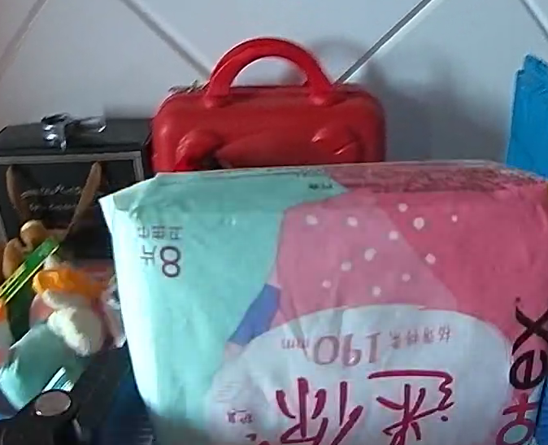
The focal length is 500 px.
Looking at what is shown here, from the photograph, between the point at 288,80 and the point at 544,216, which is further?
the point at 288,80

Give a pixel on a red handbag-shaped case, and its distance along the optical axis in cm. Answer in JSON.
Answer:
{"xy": [271, 118], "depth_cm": 58.1}

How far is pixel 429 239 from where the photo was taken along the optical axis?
0.262 ft

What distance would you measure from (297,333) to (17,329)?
47.6 centimetres

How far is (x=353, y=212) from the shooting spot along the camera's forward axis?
0.08m

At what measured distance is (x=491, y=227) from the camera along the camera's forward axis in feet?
0.26

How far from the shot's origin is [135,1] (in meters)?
0.65

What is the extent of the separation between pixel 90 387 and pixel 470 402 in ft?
0.23

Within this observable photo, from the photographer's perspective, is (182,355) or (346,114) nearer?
(182,355)

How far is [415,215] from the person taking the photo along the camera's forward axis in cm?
8.0

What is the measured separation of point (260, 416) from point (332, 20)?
66.3 centimetres

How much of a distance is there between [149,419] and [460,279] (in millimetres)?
65

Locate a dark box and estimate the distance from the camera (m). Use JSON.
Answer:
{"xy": [61, 176], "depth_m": 0.649}

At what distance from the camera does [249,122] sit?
579 mm

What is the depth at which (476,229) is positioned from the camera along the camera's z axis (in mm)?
80

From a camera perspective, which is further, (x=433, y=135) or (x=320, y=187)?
(x=433, y=135)

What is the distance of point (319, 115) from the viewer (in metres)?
0.58

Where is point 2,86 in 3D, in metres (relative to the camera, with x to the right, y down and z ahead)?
(-0.444, -0.202, 0.698)

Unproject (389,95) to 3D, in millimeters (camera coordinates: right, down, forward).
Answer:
(172, -189, 717)
